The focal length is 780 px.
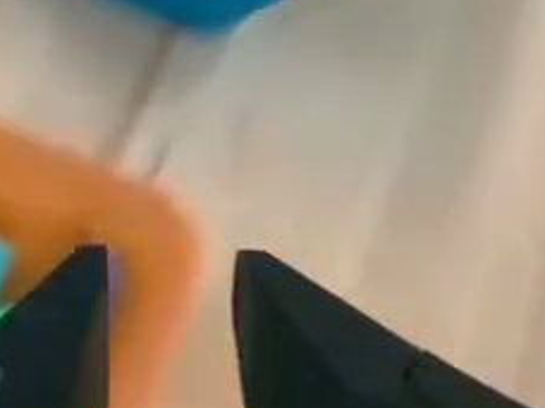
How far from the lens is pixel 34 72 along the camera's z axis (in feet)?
0.820

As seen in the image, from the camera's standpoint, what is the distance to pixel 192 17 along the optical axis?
0.826 ft

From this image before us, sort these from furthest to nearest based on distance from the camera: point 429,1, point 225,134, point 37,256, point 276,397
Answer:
1. point 429,1
2. point 225,134
3. point 37,256
4. point 276,397

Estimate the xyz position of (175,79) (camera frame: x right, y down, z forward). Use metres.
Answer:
(-0.034, -0.043, 0.264)

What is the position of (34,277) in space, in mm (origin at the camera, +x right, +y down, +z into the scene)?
(-75, 24, 239)

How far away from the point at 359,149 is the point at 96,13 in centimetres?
10.3

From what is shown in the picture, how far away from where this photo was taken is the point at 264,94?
27.2cm

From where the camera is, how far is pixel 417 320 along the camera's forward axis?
0.276m

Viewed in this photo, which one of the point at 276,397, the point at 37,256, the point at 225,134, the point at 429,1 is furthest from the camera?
the point at 429,1

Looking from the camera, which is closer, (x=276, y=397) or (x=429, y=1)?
(x=276, y=397)

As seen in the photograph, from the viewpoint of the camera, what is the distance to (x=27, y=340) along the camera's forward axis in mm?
73

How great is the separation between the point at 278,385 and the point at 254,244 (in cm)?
17.3

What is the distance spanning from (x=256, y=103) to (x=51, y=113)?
7.1 centimetres

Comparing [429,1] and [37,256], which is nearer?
[37,256]

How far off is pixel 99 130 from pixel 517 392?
16.4 centimetres

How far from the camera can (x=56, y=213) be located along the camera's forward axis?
236mm

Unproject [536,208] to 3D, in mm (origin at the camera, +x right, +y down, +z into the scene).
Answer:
(89, 1, 294)

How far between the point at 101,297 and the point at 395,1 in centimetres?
23.0

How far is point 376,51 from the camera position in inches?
11.26

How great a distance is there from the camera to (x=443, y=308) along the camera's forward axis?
0.279 metres

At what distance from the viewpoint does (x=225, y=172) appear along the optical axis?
264 millimetres
